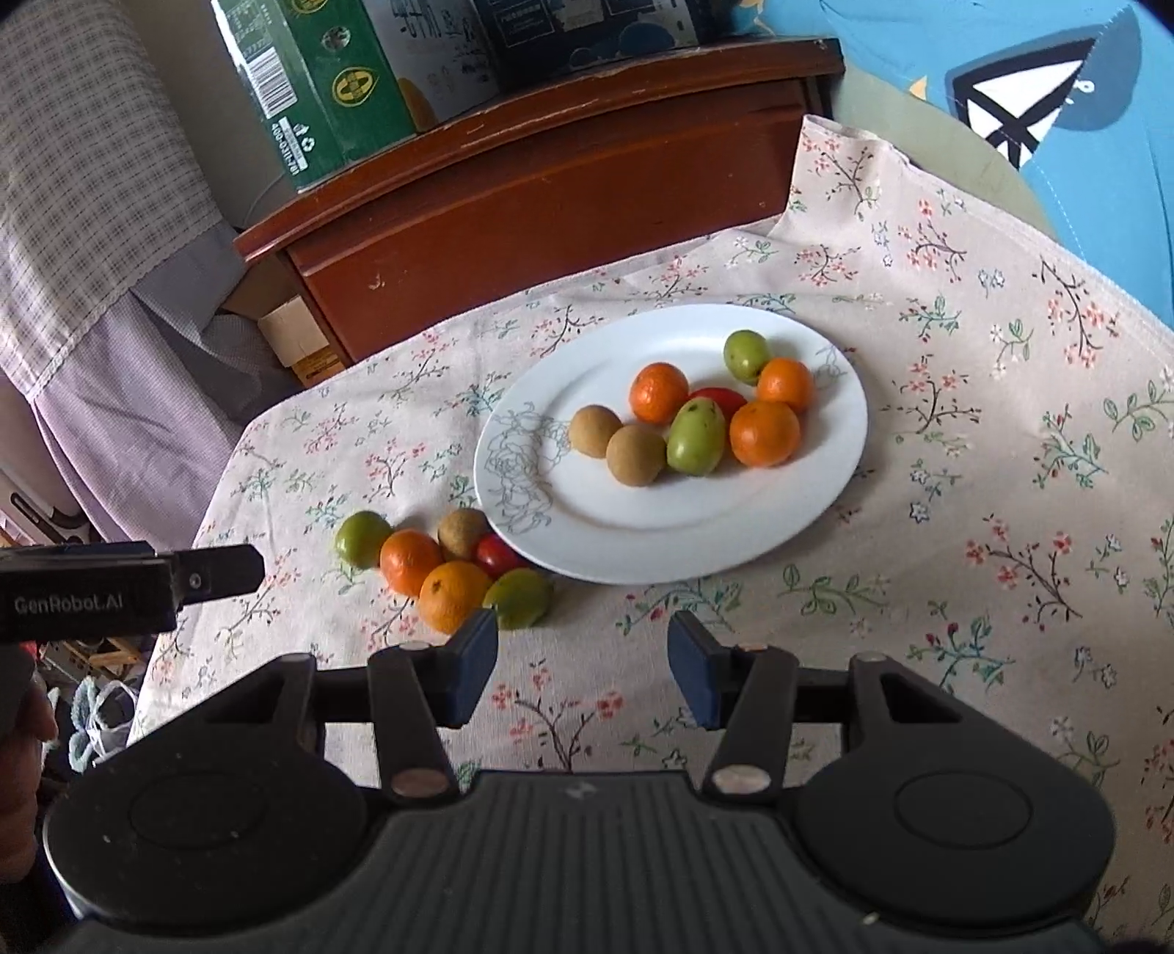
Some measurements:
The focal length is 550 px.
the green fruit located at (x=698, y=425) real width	2.6cm.
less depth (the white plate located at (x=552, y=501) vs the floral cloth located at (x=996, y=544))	The floral cloth.
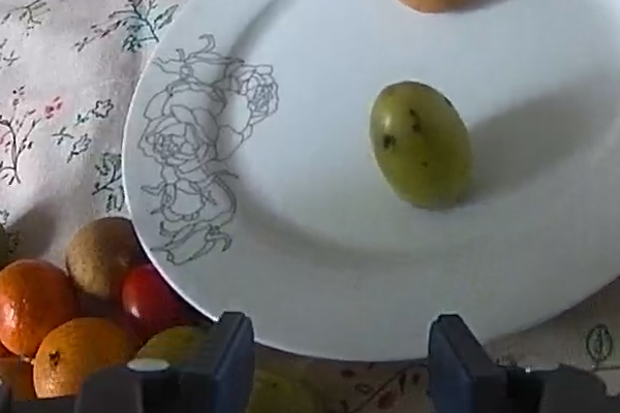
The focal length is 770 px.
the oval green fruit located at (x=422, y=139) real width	2.6cm.
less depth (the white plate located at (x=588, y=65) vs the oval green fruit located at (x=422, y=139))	The oval green fruit.
